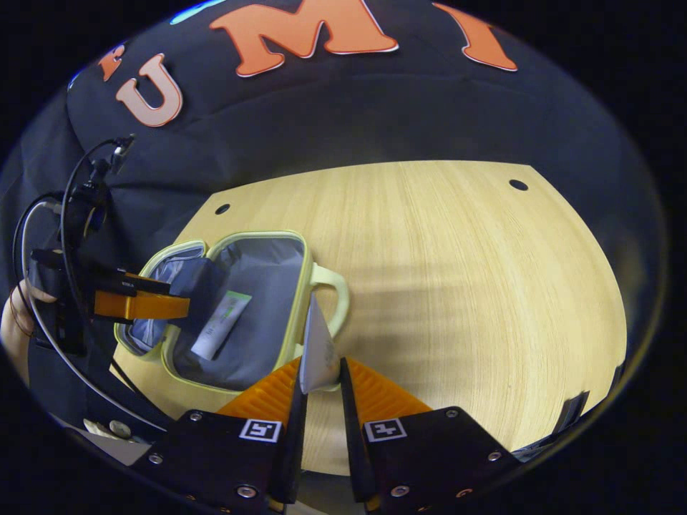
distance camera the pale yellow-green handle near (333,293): 35.9 centimetres
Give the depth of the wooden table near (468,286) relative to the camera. 32.2 centimetres
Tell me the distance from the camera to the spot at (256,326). 33.5 centimetres
